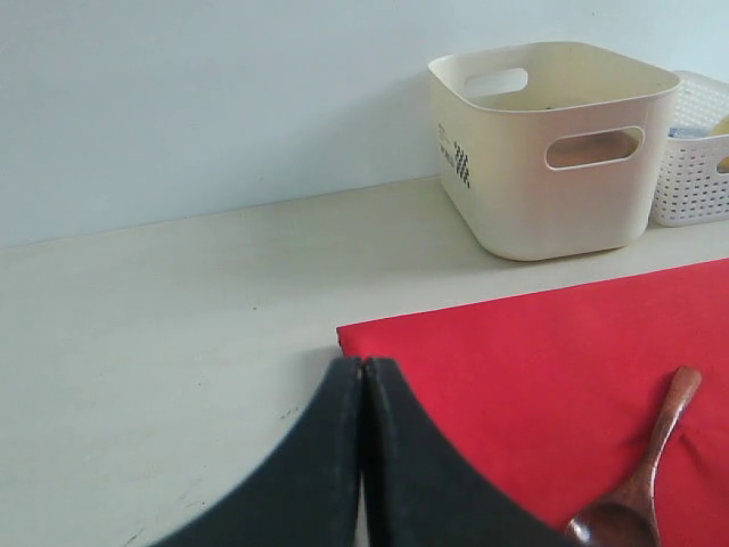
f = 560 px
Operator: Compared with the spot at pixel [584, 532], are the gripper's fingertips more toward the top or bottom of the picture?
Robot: Top
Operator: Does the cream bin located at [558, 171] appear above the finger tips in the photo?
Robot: Yep
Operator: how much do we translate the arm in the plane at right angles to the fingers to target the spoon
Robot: 14.1 cm to the right, 14.6 cm down
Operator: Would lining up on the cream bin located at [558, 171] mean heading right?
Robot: Yep
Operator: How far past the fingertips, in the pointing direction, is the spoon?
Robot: 13.1 cm
